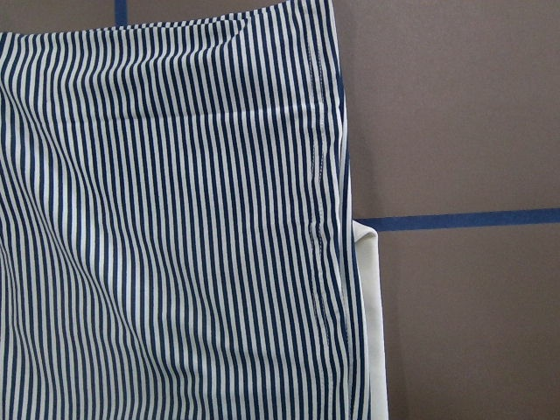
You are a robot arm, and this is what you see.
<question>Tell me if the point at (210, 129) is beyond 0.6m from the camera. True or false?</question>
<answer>False</answer>
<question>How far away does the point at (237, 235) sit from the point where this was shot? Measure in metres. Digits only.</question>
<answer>0.28</answer>
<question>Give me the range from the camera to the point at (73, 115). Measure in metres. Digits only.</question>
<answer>0.30</answer>
